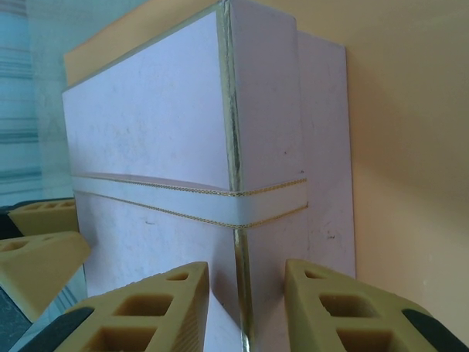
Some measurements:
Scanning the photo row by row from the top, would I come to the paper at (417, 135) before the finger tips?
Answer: yes
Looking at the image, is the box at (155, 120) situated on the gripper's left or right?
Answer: left
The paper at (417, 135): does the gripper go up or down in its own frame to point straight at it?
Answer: up
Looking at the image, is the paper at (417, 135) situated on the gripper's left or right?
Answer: right
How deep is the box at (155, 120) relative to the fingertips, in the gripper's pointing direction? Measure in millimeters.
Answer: roughly 34 mm
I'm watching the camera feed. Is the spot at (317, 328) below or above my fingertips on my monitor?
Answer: below
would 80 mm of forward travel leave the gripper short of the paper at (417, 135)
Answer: no
